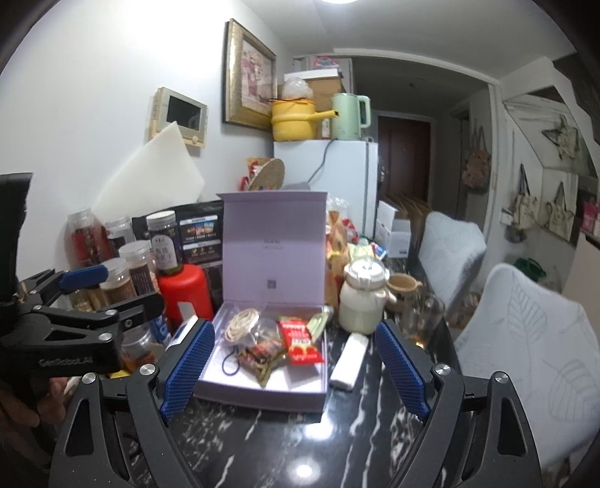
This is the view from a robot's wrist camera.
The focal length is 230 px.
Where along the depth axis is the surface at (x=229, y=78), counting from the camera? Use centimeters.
It's 65.6 centimeters away.

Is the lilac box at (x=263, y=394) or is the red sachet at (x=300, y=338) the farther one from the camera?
The red sachet is the farther one.

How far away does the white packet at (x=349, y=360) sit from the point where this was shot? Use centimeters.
It's roughly 38.3 centimeters from the lens.

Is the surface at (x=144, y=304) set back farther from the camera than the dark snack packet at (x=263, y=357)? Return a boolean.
false

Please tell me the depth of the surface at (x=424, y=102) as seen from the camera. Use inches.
Roughly 85.2 inches from the viewpoint.

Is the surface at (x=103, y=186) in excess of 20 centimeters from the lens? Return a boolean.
true

